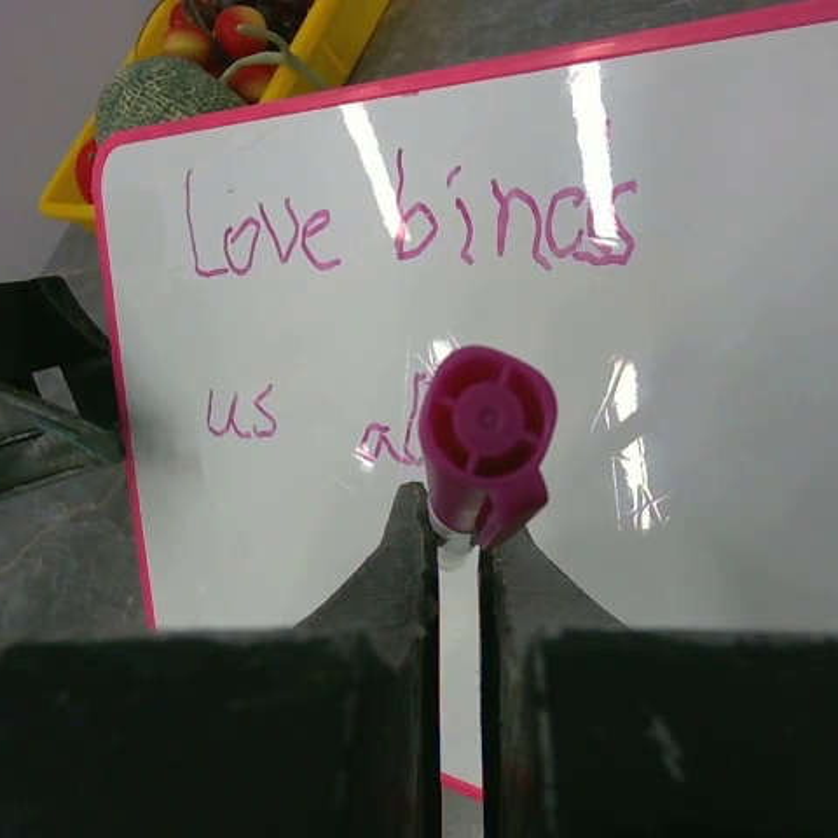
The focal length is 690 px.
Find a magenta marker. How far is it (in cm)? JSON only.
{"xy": [487, 418], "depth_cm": 6.3}
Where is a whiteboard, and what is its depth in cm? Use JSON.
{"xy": [686, 217], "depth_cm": 19.4}
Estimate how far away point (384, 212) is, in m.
0.247
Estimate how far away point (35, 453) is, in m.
0.307
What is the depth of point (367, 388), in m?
0.267
